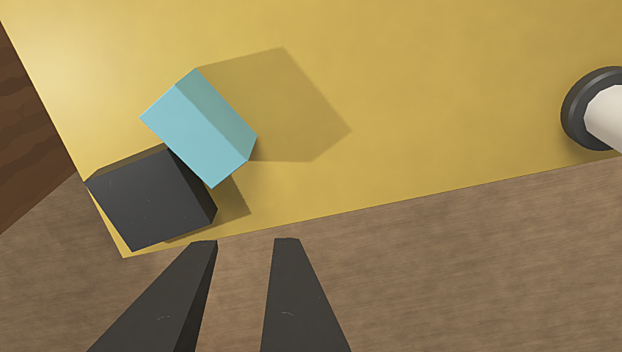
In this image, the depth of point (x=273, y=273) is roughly 0.12 m.
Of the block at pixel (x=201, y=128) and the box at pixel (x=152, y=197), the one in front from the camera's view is the block.
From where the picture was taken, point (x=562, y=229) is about 1.59 m away.
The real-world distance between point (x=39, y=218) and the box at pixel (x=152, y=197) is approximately 1.38 m.
